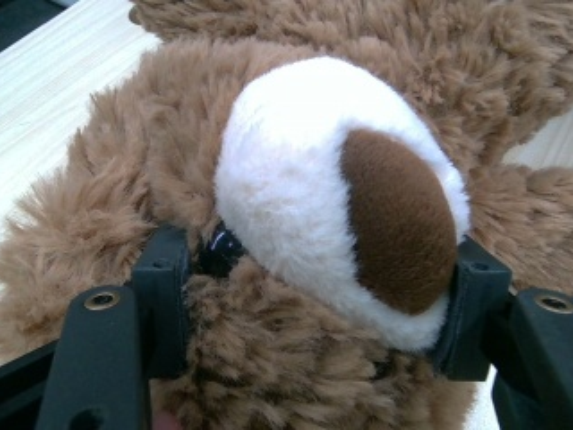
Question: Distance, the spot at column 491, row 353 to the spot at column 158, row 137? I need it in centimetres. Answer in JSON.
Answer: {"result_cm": 7.9}

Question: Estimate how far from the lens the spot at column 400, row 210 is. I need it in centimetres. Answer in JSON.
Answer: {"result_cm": 6.9}

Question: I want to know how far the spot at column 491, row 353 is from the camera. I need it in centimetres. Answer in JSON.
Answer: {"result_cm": 7.3}

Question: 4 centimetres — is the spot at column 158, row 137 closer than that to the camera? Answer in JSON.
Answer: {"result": false}

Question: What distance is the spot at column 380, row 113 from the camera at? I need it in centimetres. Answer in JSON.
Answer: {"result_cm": 7.1}

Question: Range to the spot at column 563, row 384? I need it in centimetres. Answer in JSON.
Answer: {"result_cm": 5.1}

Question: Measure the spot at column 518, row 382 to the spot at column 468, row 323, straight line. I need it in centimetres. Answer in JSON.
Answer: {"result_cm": 1.2}

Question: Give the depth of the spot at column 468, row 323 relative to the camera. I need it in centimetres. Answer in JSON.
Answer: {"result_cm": 7.4}

